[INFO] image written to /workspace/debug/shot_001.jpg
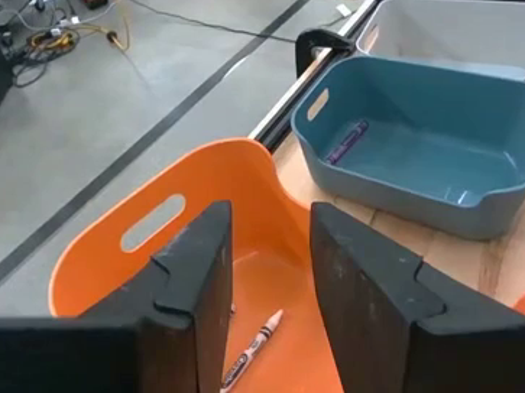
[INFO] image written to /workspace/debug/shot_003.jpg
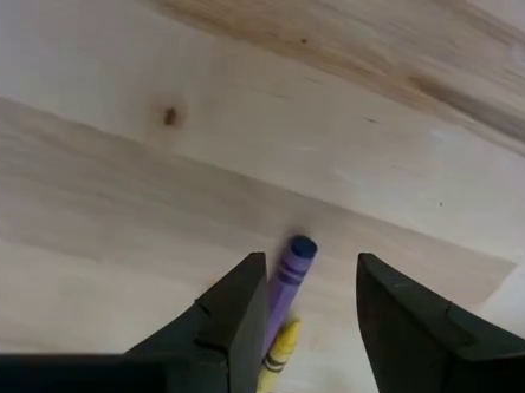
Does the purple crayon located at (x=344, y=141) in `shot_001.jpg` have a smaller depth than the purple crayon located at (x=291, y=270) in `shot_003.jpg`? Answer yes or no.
No.

